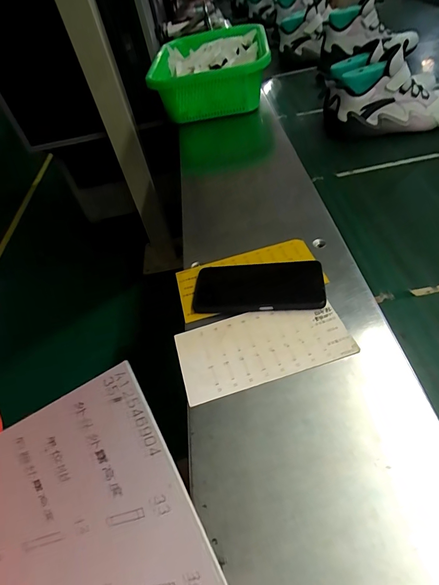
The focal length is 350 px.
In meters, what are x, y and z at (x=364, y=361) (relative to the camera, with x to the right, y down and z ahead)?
(0.153, 0.073, 0.371)

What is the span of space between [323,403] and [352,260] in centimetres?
21.2

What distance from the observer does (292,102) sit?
1082 millimetres

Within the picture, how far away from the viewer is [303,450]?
324 mm

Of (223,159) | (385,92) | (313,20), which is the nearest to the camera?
(385,92)

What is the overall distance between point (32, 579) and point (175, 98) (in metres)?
0.916

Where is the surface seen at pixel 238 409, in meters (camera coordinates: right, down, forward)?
(0.019, 0.120, 0.358)

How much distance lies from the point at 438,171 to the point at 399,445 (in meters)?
0.518

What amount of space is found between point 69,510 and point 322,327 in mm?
353

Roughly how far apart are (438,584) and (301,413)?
15.1cm

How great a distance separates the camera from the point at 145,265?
1.752 m

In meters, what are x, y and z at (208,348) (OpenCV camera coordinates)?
(-0.013, 0.066, 0.416)

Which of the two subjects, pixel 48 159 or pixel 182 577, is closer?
pixel 182 577

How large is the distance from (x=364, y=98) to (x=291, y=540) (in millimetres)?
730

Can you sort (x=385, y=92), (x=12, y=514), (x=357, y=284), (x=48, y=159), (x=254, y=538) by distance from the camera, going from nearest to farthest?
(x=12, y=514) < (x=254, y=538) < (x=357, y=284) < (x=385, y=92) < (x=48, y=159)

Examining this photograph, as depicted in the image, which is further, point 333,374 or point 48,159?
point 48,159

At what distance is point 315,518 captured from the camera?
28.8 centimetres

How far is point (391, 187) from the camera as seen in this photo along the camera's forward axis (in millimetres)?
628

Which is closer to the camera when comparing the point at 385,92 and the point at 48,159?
the point at 385,92

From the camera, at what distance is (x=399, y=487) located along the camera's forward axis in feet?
0.960

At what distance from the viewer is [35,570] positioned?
0.105 meters

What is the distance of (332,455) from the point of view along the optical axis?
31.6 centimetres

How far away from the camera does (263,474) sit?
317 mm
